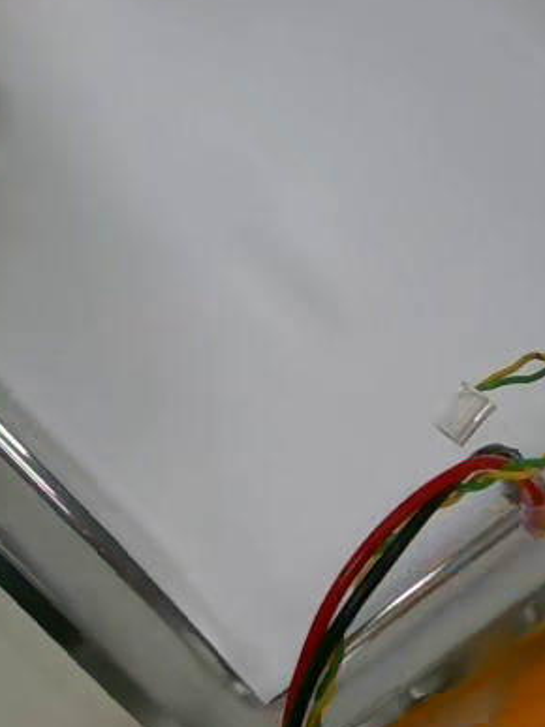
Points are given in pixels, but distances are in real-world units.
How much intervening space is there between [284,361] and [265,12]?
9.4cm

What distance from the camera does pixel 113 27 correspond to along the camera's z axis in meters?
0.220

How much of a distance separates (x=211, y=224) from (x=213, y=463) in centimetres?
7.2

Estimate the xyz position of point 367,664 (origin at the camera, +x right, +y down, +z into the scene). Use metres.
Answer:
(0.029, 0.092, 0.219)

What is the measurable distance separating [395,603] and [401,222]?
0.115 metres

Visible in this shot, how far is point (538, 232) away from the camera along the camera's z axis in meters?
0.202

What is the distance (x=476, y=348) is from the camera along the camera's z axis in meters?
0.211

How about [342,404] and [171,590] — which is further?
[171,590]

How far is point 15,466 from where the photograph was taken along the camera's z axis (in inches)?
9.58

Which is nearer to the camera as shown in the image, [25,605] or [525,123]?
[525,123]

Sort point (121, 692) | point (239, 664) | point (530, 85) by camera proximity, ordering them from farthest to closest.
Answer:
point (239, 664)
point (121, 692)
point (530, 85)

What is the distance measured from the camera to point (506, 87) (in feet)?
0.652

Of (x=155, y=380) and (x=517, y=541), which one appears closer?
(x=517, y=541)

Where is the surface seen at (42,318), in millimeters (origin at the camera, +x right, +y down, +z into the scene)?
(-72, -14, 239)

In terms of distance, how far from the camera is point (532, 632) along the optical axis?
0.191 metres

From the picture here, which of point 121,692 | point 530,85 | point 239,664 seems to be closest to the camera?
point 530,85

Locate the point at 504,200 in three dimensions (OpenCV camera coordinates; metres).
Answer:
(0.062, -0.043, 0.203)

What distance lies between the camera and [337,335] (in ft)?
0.718

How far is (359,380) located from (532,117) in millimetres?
83

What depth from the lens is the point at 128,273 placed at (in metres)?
0.230

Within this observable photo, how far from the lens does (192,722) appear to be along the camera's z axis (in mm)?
221

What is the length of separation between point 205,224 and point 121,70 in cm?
4.8
